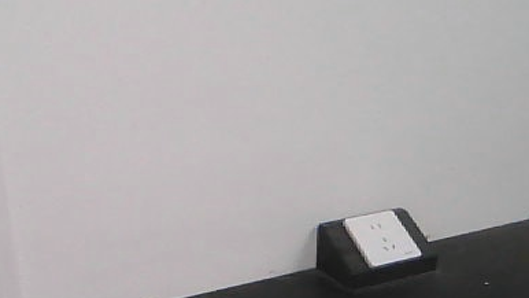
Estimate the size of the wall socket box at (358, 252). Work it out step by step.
Real size ≈ 15.8 cm
Opposite edges: (317, 261), (424, 238)
Apparent size = sqrt((424 - 317)^2 + (261 - 238)^2) = 109 px
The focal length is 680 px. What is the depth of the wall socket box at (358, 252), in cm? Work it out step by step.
Depth = focal length * real size / apparent size = 680 * 15.8 / 109 = 98.6 cm
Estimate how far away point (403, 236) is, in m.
0.97
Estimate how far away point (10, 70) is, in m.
0.73
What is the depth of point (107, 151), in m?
0.81
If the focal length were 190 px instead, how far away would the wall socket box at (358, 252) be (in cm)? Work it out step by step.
Depth = focal length * real size / apparent size = 190 * 15.8 / 109 = 27.5 cm
